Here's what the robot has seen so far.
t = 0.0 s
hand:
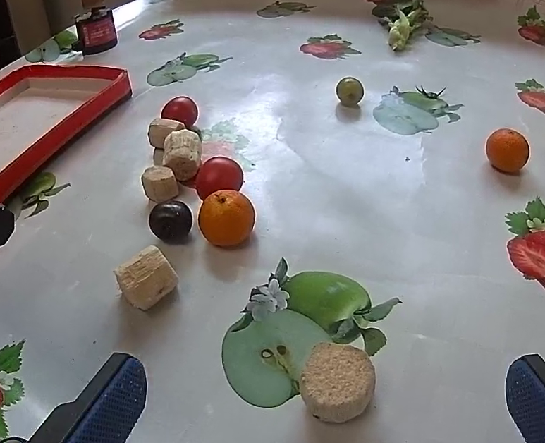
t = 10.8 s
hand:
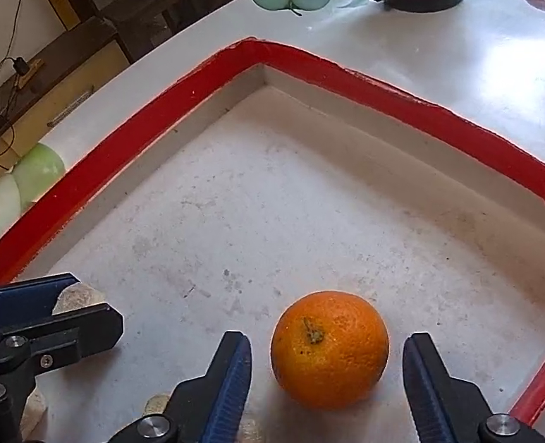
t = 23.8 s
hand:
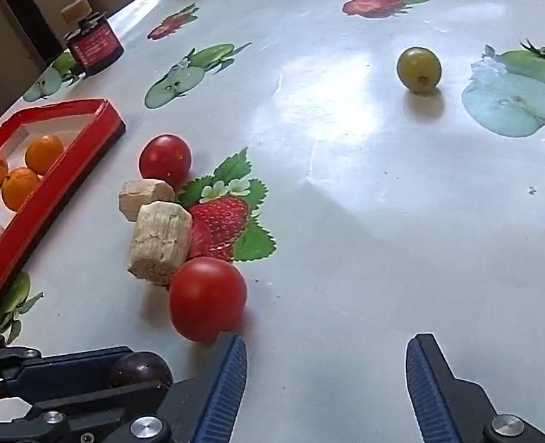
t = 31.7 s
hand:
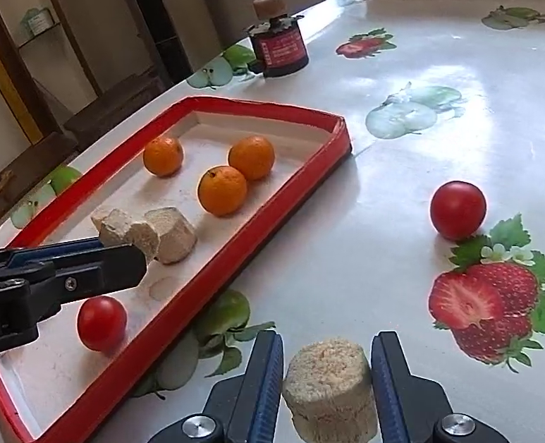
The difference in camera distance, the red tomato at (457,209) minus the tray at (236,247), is -3.3 cm.
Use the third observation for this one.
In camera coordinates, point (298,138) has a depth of 24.3 cm.
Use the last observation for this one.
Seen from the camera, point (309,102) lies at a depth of 40.7 cm.
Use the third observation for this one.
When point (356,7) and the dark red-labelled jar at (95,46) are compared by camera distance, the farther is the dark red-labelled jar at (95,46).
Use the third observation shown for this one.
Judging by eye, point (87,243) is 25.6 cm from the camera.
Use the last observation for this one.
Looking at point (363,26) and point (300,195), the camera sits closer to point (300,195).
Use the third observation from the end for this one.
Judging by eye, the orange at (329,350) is 11.1 cm from the camera.
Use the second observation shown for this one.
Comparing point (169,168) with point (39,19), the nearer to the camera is point (169,168).
